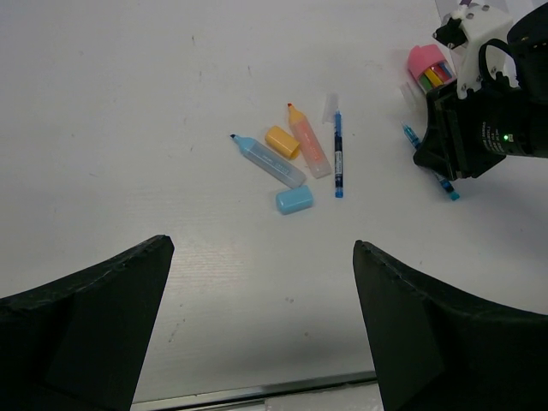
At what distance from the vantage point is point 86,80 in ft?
1.366

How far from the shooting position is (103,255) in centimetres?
36.6

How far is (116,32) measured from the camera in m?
0.437

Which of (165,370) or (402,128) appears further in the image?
(402,128)

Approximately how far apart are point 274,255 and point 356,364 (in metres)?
0.148

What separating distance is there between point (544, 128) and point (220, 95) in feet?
1.104

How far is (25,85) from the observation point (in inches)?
16.02

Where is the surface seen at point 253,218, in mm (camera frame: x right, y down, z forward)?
(-23, 12, 392)

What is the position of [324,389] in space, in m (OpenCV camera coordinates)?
(0.053, 0.190, 0.352)

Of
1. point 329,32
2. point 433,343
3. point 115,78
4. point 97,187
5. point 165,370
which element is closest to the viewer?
point 433,343

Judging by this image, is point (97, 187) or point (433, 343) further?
point (97, 187)

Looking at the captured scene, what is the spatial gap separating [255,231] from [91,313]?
11.90 inches

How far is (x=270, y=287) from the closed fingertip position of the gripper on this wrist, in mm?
236

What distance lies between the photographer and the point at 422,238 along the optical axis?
0.406 meters

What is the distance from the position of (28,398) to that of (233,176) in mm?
342

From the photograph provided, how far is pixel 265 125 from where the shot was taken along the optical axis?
1.391 ft

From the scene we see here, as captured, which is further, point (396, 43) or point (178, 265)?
point (396, 43)

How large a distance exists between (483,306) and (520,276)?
1.381ft

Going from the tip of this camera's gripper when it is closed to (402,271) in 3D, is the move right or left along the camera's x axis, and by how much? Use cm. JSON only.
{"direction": "right", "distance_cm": 4.5}

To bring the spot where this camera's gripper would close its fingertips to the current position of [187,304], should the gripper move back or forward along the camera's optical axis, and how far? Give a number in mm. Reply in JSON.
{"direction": "forward", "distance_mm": 212}

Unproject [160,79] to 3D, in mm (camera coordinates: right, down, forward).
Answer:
(-145, -165, 426)

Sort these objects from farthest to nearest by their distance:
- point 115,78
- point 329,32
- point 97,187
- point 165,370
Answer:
point 329,32 → point 115,78 → point 97,187 → point 165,370

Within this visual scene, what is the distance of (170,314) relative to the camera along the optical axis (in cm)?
35.7

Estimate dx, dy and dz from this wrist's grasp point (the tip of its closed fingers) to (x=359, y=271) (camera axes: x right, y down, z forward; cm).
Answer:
(4.1, 0.9, -1.1)

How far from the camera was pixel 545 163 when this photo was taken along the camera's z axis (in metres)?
0.450

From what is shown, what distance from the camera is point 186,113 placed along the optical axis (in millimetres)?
417

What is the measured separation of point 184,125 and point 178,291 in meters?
0.199
